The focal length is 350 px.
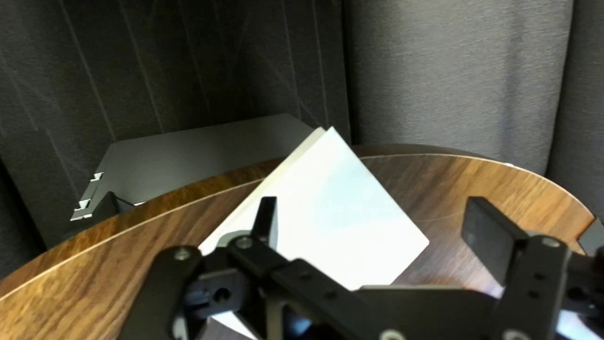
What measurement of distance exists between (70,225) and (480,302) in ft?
2.132

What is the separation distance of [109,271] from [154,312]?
0.336ft

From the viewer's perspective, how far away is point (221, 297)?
114mm

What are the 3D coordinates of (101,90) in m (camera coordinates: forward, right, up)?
(0.982, -0.575, 0.230)

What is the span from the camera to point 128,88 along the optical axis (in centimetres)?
100.1

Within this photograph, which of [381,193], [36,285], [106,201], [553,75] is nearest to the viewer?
[36,285]

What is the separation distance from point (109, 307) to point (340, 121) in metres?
1.132

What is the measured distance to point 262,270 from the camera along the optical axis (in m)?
0.096

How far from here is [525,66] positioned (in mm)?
989

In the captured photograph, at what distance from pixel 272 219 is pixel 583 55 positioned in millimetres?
1257

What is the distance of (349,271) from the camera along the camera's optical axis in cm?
21.9

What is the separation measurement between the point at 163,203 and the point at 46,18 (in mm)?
1009

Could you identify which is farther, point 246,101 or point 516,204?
point 246,101

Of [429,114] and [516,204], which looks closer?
[516,204]

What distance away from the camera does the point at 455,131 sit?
39.65 inches

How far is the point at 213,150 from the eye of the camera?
2.824ft

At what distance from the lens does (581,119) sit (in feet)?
3.508

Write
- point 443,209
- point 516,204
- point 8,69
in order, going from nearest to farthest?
point 443,209 → point 516,204 → point 8,69

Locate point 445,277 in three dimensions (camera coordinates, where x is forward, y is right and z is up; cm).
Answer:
(26.3, 10.7, -8.0)

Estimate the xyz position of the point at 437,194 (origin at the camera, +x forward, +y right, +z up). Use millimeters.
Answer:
(229, 88, -15)

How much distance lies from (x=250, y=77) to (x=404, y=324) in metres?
1.092

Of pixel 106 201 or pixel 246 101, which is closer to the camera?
pixel 106 201

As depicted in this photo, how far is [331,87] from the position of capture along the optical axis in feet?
3.931
